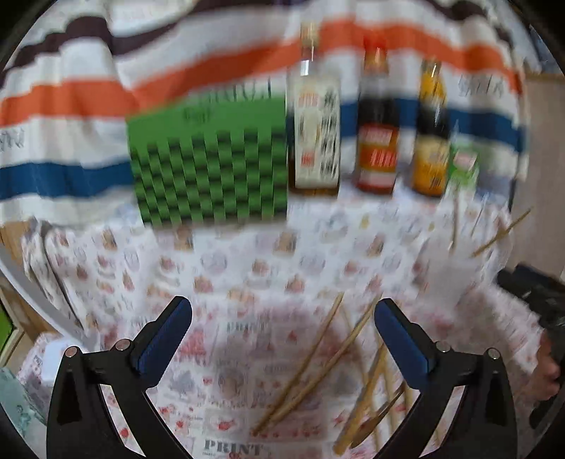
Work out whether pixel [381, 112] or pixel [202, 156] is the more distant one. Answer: Pixel [381, 112]
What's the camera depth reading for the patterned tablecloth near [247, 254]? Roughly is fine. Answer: 28 cm
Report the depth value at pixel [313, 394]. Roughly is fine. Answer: 18 cm
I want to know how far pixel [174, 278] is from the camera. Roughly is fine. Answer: 28 cm
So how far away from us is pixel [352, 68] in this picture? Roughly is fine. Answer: 23 cm
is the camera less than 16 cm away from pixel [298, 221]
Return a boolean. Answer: False
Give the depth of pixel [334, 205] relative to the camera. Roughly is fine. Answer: 27 cm
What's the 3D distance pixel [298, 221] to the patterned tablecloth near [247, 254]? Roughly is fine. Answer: 8 cm
